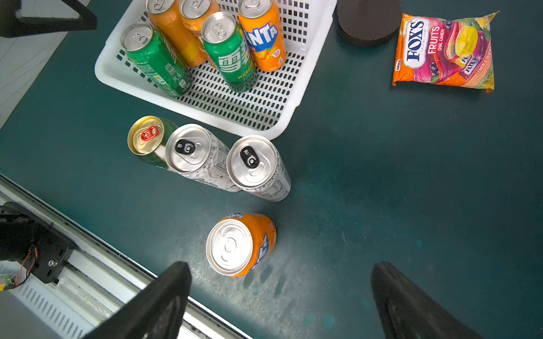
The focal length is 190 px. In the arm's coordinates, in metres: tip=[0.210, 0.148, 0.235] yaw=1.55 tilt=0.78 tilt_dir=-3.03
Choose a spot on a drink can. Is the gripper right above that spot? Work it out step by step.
Drink can: pixel (242, 238)
Going straight down, the gripper lands at: (296, 244)
Gap right in the image ≈ -0.054 m
Gap up in the image ≈ 0.012 m
Image right, in the arm's axes = (cos(yaw), sin(yaw)) = (cos(1.55), sin(1.55)) = (0.021, 1.000)
Image up, in the arm's axes = (-sin(yaw), cos(yaw)) = (-1.000, 0.021)
Move = gap right × image right + gap up × image up = -0.054 × (0.021, 1.000) + 0.012 × (-1.000, 0.021) = (-0.013, -0.054) m
New position = tip + move = (0.210, 0.148) + (-0.013, -0.054) = (0.197, 0.094) m
Distance to move = √((-0.013)² + (-0.054)²) = 0.056 m
Lined up (within 0.02 m)? 0.056 ≥ 0.02, so no
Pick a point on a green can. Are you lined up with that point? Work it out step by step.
Green can: pixel (150, 51)
Going straight down, the gripper lands at: (296, 244)
Gap right in the image ≈ -0.222 m
Gap up in the image ≈ 0.274 m
Image right, in the arm's axes = (cos(yaw), sin(yaw)) = (cos(1.55), sin(1.55)) = (0.021, 1.000)
Image up, in the arm's axes = (-sin(yaw), cos(yaw)) = (-1.000, 0.021)
Move = gap right × image right + gap up × image up = -0.222 × (0.021, 1.000) + 0.274 × (-1.000, 0.021) = (-0.279, -0.216) m
New position = tip + move = (0.210, 0.148) + (-0.279, -0.216) = (-0.069, -0.068) m
Distance to move = √((-0.279)² + (-0.216)²) = 0.353 m
Lined up (within 0.02 m)? 0.353 ≥ 0.02, so no
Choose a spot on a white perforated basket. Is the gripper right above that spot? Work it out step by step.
White perforated basket: pixel (257, 111)
Going straight down, the gripper lands at: (296, 244)
Gap right in the image ≈ -0.070 m
Gap up in the image ≈ 0.232 m
Image right, in the arm's axes = (cos(yaw), sin(yaw)) = (cos(1.55), sin(1.55)) = (0.021, 1.000)
Image up, in the arm's axes = (-sin(yaw), cos(yaw)) = (-1.000, 0.021)
Move = gap right × image right + gap up × image up = -0.070 × (0.021, 1.000) + 0.232 × (-1.000, 0.021) = (-0.233, -0.065) m
New position = tip + move = (0.210, 0.148) + (-0.233, -0.065) = (-0.023, 0.083) m
Distance to move = √((-0.233)² + (-0.065)²) = 0.242 m
Lined up (within 0.02 m)? 0.242 ≥ 0.02, so no
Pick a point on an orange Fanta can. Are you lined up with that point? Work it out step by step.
Orange Fanta can: pixel (259, 12)
Going straight down, the gripper lands at: (296, 244)
Gap right in the image ≈ -0.041 m
Gap up in the image ≈ 0.308 m
Image right, in the arm's axes = (cos(yaw), sin(yaw)) = (cos(1.55), sin(1.55)) = (0.021, 1.000)
Image up, in the arm's axes = (-sin(yaw), cos(yaw)) = (-1.000, 0.021)
Move = gap right × image right + gap up × image up = -0.041 × (0.021, 1.000) + 0.308 × (-1.000, 0.021) = (-0.309, -0.035) m
New position = tip + move = (0.210, 0.148) + (-0.309, -0.035) = (-0.099, 0.113) m
Distance to move = √((-0.309)² + (-0.035)²) = 0.311 m
Lined up (within 0.02 m)? 0.311 ≥ 0.02, so no
